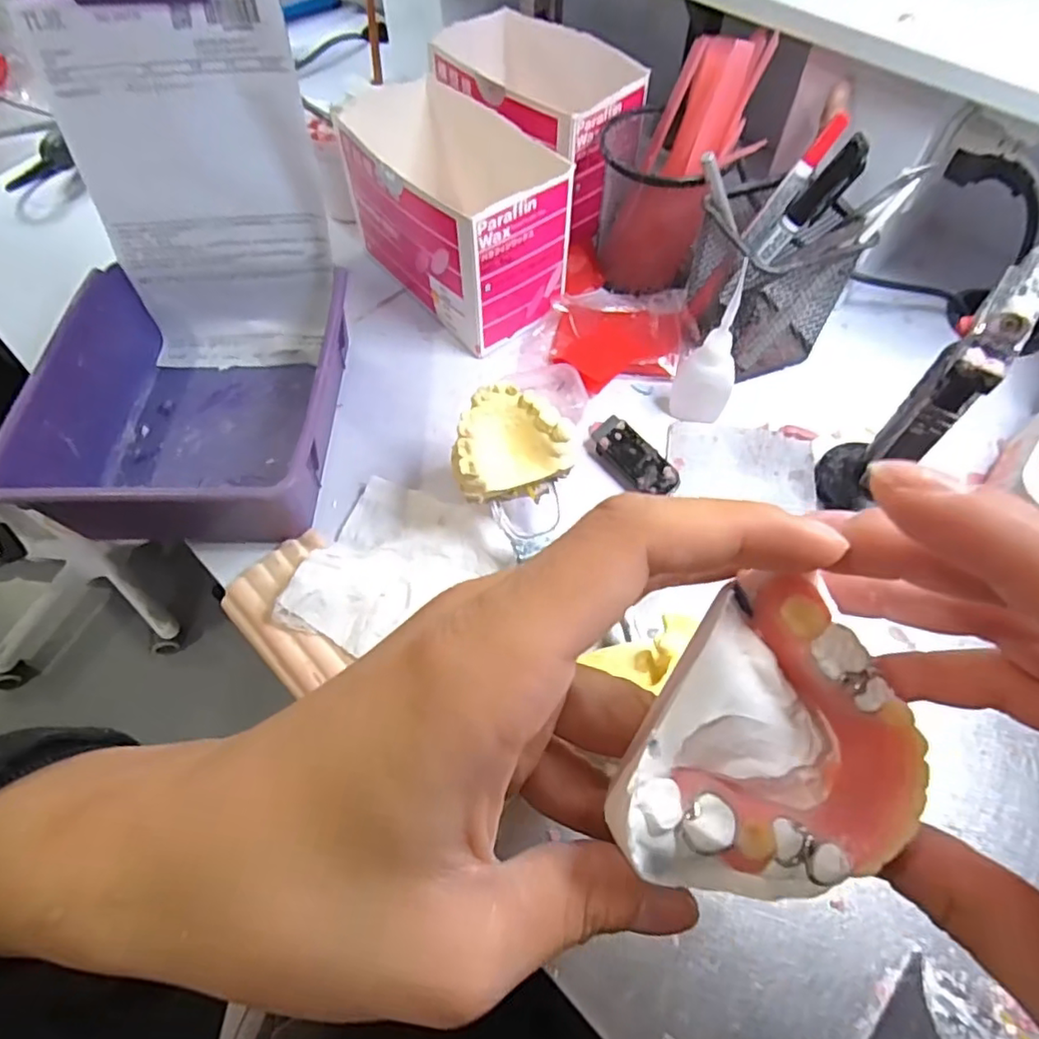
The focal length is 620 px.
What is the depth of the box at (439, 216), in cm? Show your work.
Opposite edges: (353, 97), (558, 297)
True span ≈ 20.3 cm
Span in pixels = √((558 - 353)² + (297 - 97)²) = 286 px
Depth = focal length · true span / span in pixels = 620 · 20.3 / 286 = 44.0 cm
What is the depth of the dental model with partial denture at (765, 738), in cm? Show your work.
Opposite edges: (611, 784), (929, 782)
True span ≈ 6.8 cm
Span in pixels = √((929 - 611)² + (784 - 782)²) = 318 px
Depth = focal length · true span / span in pixels = 620 · 6.8 / 318 = 13.3 cm
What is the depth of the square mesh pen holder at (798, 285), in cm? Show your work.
Opposite edges: (758, 188), (758, 377)
True span ≈ 12.0 cm
Span in pixels = 377 - 188 = 189 px
Depth = focal length · true span / span in pixels = 620 · 12.0 / 189 = 39.4 cm
